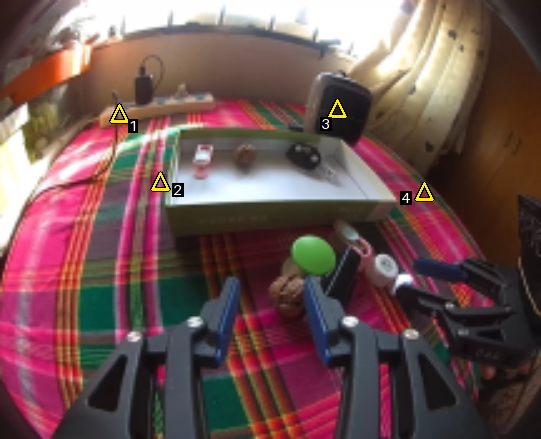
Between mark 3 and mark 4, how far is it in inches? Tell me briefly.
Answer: Close to 10.0 inches.
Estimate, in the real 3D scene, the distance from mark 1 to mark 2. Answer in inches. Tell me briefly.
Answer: Close to 10.5 inches.
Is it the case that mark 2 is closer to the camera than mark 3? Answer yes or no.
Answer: Yes.
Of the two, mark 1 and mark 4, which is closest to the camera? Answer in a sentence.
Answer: Mark 1 is closer.
